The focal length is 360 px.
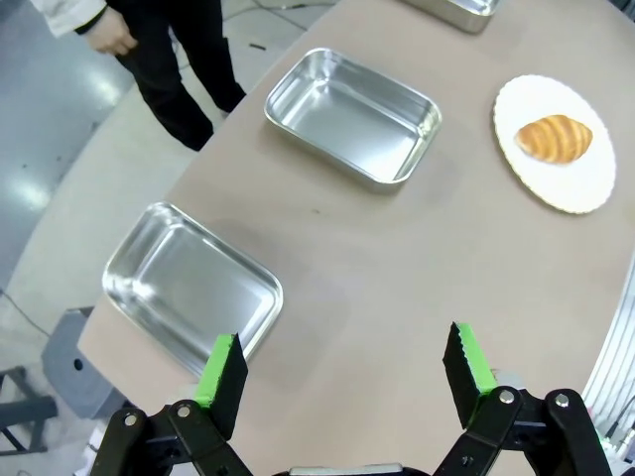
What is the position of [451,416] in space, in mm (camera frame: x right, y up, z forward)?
(154, -198, 361)

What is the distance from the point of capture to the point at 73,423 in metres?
1.218

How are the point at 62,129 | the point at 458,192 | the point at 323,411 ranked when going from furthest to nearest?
the point at 62,129 > the point at 458,192 > the point at 323,411

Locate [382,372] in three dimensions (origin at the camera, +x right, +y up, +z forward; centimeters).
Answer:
(7.2, -14.2, 37.5)

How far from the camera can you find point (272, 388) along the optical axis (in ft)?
1.226

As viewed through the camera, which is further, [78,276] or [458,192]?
[78,276]

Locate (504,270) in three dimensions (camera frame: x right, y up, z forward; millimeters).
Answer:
(226, -32, 395)

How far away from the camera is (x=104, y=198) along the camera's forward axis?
4.686ft

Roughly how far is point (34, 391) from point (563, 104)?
2156 millimetres

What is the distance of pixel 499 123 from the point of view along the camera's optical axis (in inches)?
16.65

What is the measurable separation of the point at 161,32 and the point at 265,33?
974mm

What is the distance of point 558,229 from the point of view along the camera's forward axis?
404 millimetres

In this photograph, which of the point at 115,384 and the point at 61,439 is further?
the point at 61,439

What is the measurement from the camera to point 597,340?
370mm

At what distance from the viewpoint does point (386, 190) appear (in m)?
0.401

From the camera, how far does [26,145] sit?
59.51 inches

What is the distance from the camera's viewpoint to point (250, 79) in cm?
151.4

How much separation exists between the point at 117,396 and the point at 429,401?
2.812 ft

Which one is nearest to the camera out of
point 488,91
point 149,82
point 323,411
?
point 323,411

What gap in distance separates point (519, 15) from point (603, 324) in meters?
0.543

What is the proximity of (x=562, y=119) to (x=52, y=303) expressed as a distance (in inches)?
74.26

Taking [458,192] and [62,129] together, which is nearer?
[458,192]

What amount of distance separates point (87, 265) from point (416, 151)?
1.497 m
